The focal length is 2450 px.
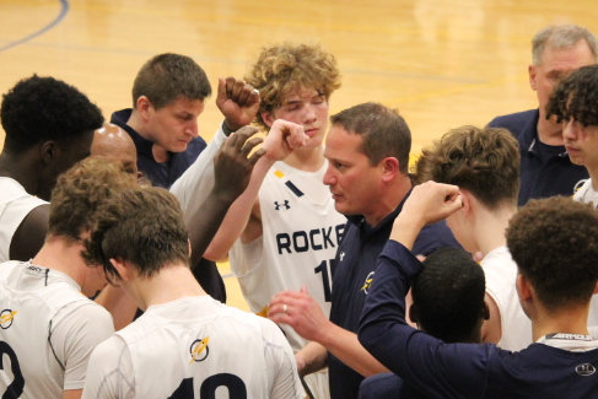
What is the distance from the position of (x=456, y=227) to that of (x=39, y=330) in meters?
1.61

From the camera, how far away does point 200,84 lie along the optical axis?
11538 millimetres

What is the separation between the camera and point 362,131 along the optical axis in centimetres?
880

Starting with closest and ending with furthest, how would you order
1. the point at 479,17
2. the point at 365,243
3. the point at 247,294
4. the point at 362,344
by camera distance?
the point at 362,344 < the point at 365,243 < the point at 247,294 < the point at 479,17

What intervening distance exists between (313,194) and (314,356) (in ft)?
6.67

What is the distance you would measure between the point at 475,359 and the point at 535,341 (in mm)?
194

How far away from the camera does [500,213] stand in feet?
26.9

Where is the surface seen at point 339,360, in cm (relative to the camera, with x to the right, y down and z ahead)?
(14, 54, 823)

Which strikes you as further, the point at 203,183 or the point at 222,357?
the point at 203,183

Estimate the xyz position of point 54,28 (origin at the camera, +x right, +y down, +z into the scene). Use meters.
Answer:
(-3.42, -2.39, 34.34)

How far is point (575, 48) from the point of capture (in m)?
12.0

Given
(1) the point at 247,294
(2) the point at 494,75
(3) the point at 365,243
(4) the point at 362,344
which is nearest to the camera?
(4) the point at 362,344

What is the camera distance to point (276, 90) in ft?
35.7

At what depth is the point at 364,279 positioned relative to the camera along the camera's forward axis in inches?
337

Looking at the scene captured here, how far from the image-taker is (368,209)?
28.7 feet

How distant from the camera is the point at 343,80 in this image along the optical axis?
1075 inches

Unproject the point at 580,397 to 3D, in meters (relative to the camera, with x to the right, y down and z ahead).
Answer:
(0.71, 0.50, 6.13)

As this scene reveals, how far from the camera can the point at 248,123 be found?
10.0 m

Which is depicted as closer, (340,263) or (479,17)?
(340,263)

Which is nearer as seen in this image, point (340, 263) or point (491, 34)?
point (340, 263)

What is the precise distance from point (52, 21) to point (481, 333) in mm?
28488

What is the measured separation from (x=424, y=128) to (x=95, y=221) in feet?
54.9

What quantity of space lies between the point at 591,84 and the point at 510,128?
294 centimetres
